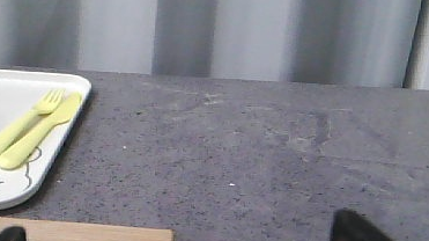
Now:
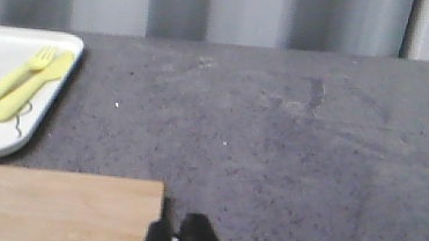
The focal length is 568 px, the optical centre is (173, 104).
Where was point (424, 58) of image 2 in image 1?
[428, 88]
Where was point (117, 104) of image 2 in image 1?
[125, 147]
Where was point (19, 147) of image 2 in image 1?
[29, 196]
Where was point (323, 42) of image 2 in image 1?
[326, 74]
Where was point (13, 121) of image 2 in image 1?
[23, 168]
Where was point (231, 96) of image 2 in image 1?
[238, 134]
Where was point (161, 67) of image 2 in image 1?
[167, 105]
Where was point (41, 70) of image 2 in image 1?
[49, 113]
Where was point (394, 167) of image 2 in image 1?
[403, 205]
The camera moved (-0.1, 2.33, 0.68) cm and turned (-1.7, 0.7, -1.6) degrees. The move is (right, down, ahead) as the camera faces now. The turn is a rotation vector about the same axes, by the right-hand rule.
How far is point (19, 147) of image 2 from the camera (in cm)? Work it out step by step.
Match in image 1: (29, 196)
Lens distortion: small
Without the rotation = (29, 196) rotated by (1.7, -0.7, 1.6) degrees = (20, 175)
Disparity in y = 175 - 147 = 28 px
Pixels from centre = 175 - 104 = 71 px
Depth = (focal length · move down - pixels from centre · move ahead) / disparity = (568 · 2.33 - 71 · 0.68) / 28 = (1323.44 - 48.28) / 28 = 1275.16 / 28 = 45.5 cm
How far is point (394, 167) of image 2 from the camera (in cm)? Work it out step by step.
Match in image 1: (403, 205)
Lens distortion: small
Without the rotation = (403, 205) rotated by (1.7, -0.7, 1.6) degrees = (391, 193)
Disparity in y = 193 - 167 = 26 px
Pixels from centre = 193 - 104 = 89 px
Depth = (focal length · move down - pixels from centre · move ahead) / disparity = (568 · 2.33 - 89 · 0.68) / 26 = (1323.44 - 60.52) / 26 = 1262.92 / 26 = 48.6 cm
